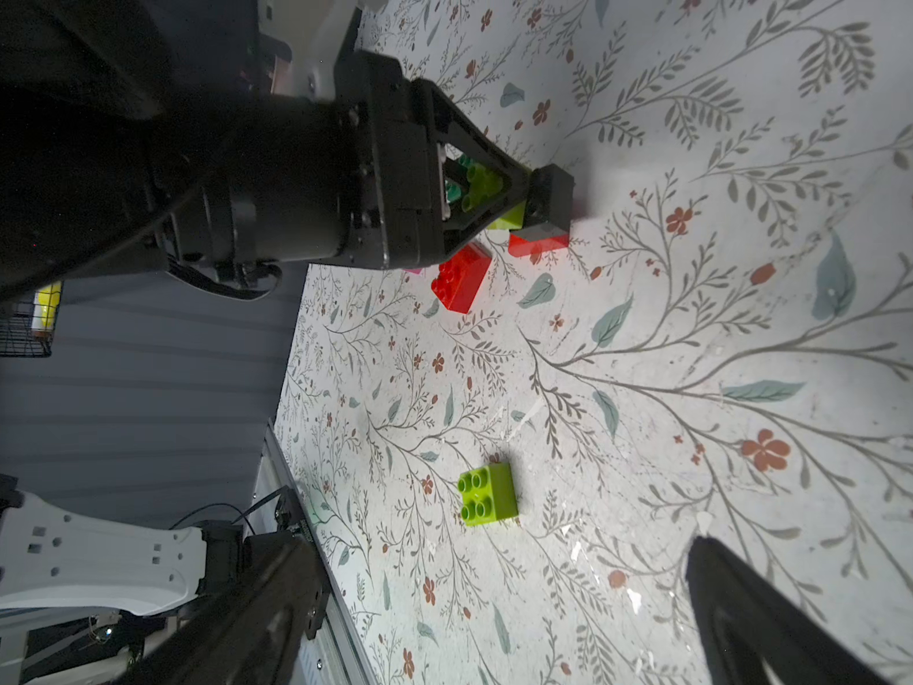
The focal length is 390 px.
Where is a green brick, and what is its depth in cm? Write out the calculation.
Pixel: (485, 486)
Edges: (462, 499), (514, 489)
Size in the image = sqrt((514 - 462)^2 + (499 - 489)^2) = 53 px
Actual size: about 3.6 cm
Distance from the camera = focal length * actual size / size in the image = 390 * 3.6 / 53 = 26.5 cm
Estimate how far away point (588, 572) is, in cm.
21.0
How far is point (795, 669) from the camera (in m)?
0.062
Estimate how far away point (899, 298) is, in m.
0.135
